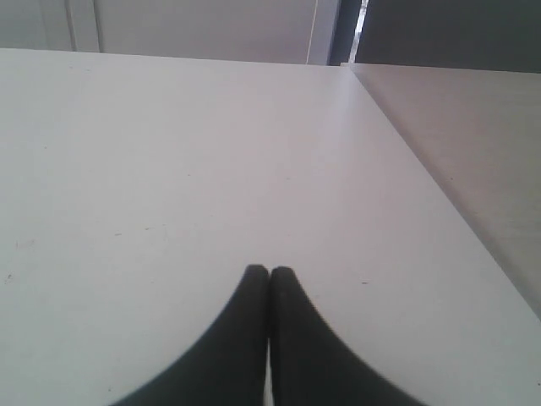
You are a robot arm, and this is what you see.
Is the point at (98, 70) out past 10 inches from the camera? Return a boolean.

true

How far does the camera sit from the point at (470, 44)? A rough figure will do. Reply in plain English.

It's about 38 inches away.

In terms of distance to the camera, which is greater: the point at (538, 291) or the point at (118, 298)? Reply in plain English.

I'd go with the point at (538, 291).

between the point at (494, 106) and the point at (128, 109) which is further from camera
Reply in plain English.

The point at (494, 106).

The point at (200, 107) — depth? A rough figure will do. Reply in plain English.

21 inches or so.

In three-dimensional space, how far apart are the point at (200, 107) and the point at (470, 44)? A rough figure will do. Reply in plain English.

About 28 inches, straight-line.

